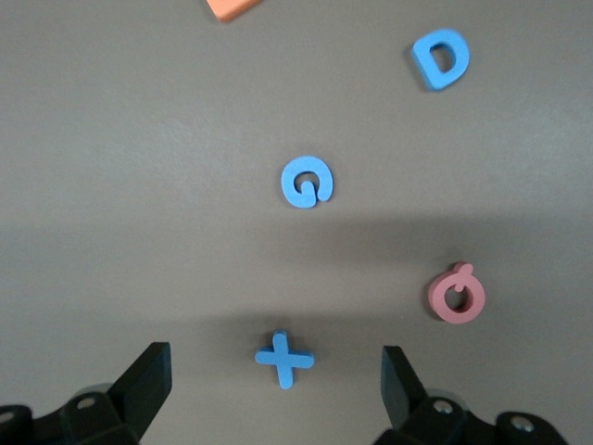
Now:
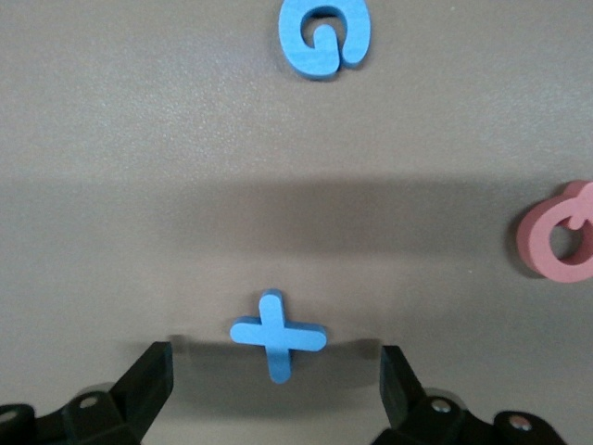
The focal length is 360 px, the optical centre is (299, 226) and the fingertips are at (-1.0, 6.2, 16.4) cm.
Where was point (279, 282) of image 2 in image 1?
[285, 325]
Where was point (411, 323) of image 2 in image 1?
[368, 350]
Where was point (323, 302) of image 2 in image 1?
[312, 337]
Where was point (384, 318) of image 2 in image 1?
[350, 347]
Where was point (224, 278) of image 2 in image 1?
[251, 323]
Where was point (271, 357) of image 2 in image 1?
[280, 372]
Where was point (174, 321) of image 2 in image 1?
[217, 348]
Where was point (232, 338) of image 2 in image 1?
[256, 361]
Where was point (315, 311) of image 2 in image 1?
[307, 343]
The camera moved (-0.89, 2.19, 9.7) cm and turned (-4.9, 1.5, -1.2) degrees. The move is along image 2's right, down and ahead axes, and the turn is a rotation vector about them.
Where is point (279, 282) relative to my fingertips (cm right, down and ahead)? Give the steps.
Same point in image 1: (285, 325)
Lens distortion: small
Without the rotation = (285, 325) rotated by (4.9, -1.5, 1.2) degrees = (274, 292)
Parallax in y = 292 - 282 = 10 px
Pixels from centre = 292 - 226 = 66 px
Depth = (focal length * move down - pixels from centre * move ahead) / parallax = (360 * 2.19 - 66 * 9.7) / 10 = (788.4 - 640.2) / 10 = 148.2 / 10 = 14.8 cm
Right of the camera = (x - centre x) * depth / focal length = (279 - 299) * 14.8 / 360 = -0.8 cm
Down from the camera = (y - centre y) * depth / focal length = (282 - 226) * 14.8 / 360 = 2.3 cm
Offset = (right, down, depth) - fingertips = (-0.8, 2.3, 14.8) - (-1.0, 6.2, 16.4) = (0.2, -3.9, -1.6) cm
Between the fingers? no
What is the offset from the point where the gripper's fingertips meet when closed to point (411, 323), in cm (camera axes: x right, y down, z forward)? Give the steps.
Same point in image 1: (368, 350)
Lens distortion: small
Without the rotation = (368, 350) rotated by (4.9, -1.5, 1.2) degrees = (354, 317)
Parallax in x = 354 - 411 = -57 px
Pixels from centre = 354 - 299 = 55 px
Depth = (focal length * move right - pixels from centre * move ahead) / parallax = (360 * (-0.89) - 55 * 9.7) / (-57) = (-320.4 - 533.5) / (-57) = -853.9 / (-57) = 15.0 cm
Right of the camera = (x - centre x) * depth / focal length = (411 - 299) * 15.0 / 360 = 4.7 cm
Down from the camera = (y - centre y) * depth / focal length = (323 - 226) * 15.0 / 360 = 4.0 cm
Offset = (right, down, depth) - fingertips = (4.7, 4.0, 15.0) - (-1.0, 6.2, 16.4) = (5.7, -2.2, -1.4) cm
Between the fingers? no
